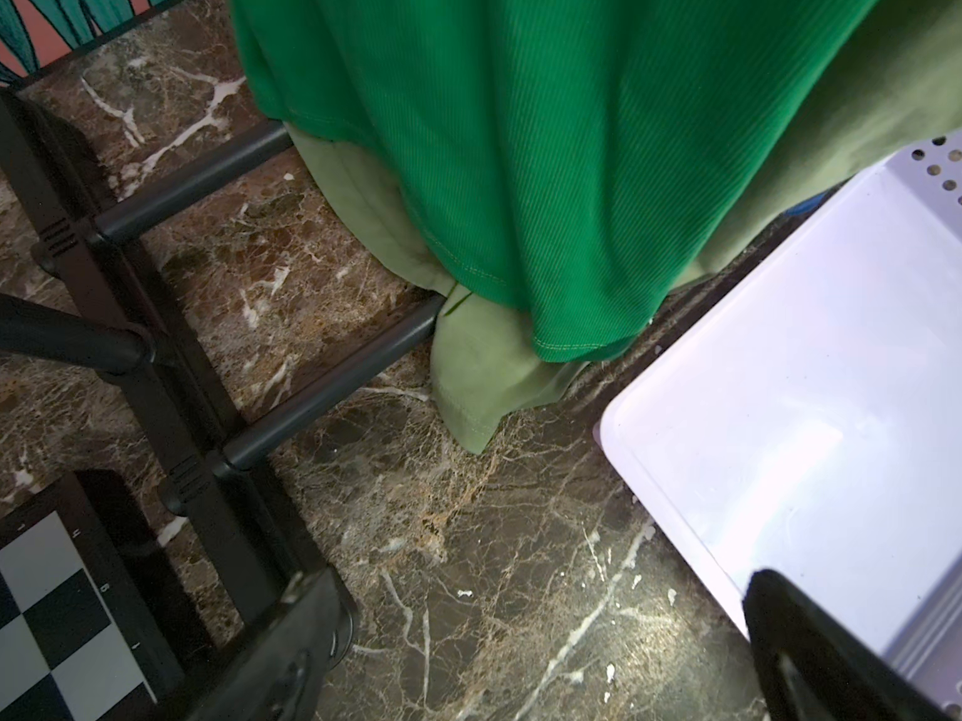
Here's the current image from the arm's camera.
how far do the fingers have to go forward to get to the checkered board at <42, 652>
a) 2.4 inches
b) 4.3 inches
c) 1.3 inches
a) 2.4 inches

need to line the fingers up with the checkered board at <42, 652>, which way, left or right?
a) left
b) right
a) left

